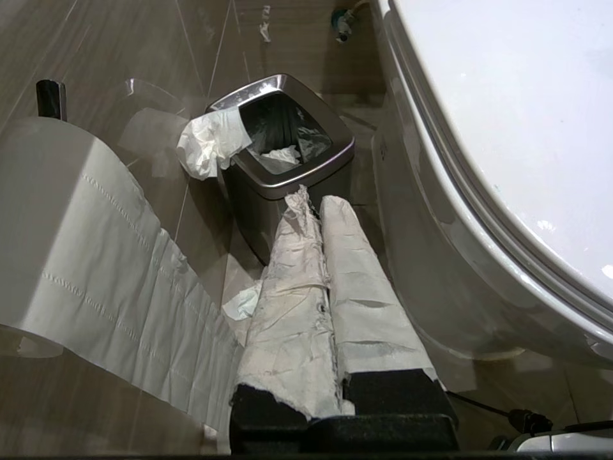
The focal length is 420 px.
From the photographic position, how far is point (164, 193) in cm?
51.8

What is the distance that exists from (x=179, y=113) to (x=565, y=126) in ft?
1.494

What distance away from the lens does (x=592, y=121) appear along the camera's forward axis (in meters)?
0.405

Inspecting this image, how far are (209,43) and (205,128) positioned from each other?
210 millimetres

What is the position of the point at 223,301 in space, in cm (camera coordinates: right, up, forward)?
(-16.4, -14.0, 80.2)

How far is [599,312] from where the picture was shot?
12.61 inches

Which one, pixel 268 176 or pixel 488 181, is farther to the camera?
pixel 268 176

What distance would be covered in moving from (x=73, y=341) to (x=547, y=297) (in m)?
0.344

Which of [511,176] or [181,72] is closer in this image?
[511,176]

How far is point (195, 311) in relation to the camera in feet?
1.095

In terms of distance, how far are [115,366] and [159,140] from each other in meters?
0.347

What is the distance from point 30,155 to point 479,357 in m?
0.716

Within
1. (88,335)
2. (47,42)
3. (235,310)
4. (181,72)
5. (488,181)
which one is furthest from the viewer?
(235,310)

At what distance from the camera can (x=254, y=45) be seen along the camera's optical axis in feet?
3.280

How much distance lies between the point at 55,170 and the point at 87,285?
0.055 meters

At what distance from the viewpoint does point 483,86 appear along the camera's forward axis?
43.6 cm

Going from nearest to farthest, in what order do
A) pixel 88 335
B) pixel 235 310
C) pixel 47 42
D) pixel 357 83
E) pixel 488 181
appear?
1. pixel 88 335
2. pixel 47 42
3. pixel 488 181
4. pixel 235 310
5. pixel 357 83

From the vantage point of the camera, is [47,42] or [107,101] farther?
[107,101]

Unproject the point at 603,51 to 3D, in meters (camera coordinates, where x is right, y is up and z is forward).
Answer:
(0.308, 0.186, 0.454)

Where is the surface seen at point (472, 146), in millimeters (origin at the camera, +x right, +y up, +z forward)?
(152, 77, 395)

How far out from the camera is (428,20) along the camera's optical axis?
0.499 m

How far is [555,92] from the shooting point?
0.426 meters

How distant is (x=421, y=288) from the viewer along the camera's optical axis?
69.1 centimetres
